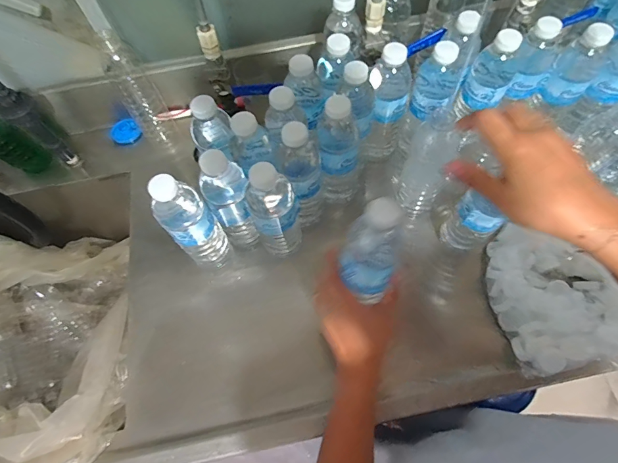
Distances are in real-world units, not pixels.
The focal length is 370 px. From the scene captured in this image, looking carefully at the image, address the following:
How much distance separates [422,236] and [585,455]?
39.5cm

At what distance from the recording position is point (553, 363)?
0.480m

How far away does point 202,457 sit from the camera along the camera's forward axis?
0.475 meters

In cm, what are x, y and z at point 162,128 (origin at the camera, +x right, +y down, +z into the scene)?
(-27.4, -19.2, 70.1)

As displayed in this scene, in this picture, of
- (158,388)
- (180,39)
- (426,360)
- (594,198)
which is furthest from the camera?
(180,39)

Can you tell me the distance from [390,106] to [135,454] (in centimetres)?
58.4

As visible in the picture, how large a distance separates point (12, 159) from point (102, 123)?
16.9 centimetres

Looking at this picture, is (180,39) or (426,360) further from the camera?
(180,39)

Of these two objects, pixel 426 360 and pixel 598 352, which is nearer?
pixel 598 352

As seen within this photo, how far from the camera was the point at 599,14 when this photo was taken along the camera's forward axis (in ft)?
2.249

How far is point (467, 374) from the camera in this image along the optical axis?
19.89 inches

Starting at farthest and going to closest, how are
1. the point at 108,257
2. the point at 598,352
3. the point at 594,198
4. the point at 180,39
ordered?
1. the point at 108,257
2. the point at 180,39
3. the point at 598,352
4. the point at 594,198

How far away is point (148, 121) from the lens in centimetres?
67.7

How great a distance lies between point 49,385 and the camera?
2.121 ft

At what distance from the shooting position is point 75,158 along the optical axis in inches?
27.22

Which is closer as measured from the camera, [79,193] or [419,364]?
[419,364]

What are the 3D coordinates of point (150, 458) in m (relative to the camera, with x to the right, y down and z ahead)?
(-0.201, 0.288, 0.477)

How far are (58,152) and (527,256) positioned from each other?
0.803 meters

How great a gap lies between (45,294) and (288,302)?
49.3cm

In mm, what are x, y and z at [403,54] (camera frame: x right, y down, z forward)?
(124, -232, 491)

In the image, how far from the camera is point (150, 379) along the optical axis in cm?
53.8

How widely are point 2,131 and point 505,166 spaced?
29.79 inches

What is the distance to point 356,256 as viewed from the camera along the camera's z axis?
394 mm
